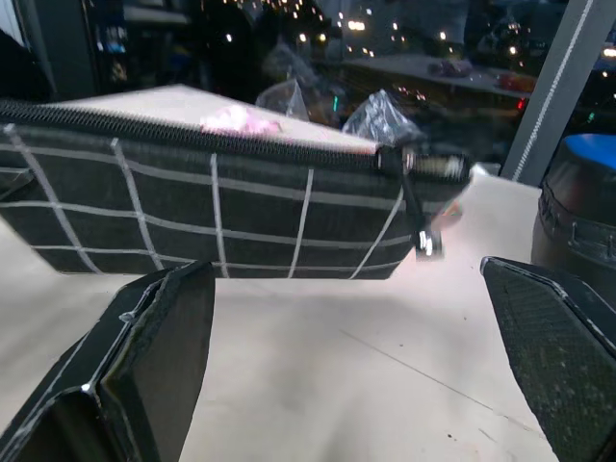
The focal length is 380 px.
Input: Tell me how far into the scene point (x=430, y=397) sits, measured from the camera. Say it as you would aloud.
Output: twenty-two centimetres
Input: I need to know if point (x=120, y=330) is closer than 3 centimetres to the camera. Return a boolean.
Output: false
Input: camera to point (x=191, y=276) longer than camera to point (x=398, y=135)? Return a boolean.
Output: false
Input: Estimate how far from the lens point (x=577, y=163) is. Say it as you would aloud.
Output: twenty-eight centimetres
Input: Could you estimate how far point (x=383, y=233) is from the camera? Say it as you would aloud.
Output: nineteen centimetres
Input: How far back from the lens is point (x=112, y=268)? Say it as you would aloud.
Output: twenty-one centimetres
